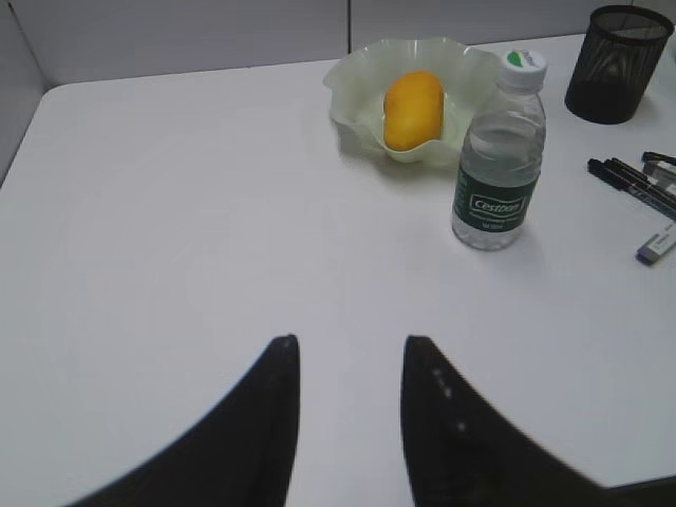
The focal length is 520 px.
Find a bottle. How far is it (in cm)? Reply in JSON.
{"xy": [501, 157], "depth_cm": 38.7}
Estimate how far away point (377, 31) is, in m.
0.674
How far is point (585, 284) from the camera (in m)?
0.427
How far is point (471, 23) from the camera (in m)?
0.688
